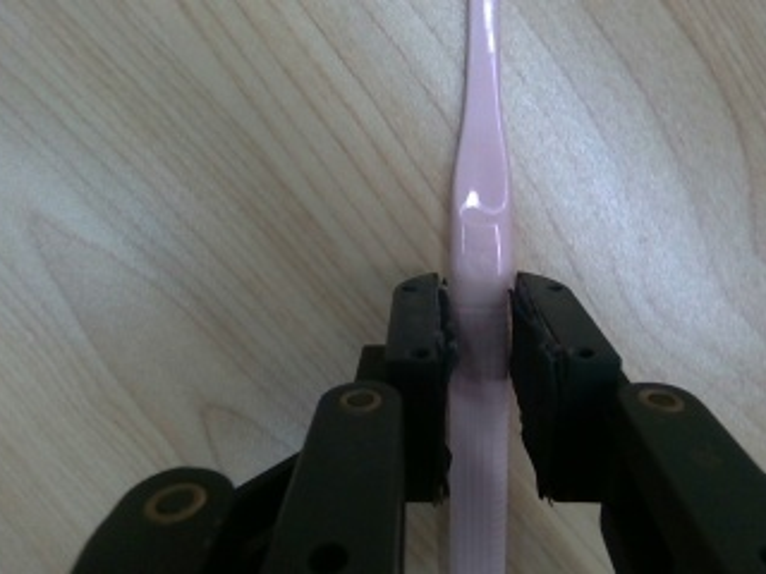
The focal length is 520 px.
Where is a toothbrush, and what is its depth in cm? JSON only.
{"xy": [479, 204], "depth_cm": 11.0}
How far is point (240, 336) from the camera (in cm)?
11.8
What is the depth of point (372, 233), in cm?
11.4
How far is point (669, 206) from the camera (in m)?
0.111
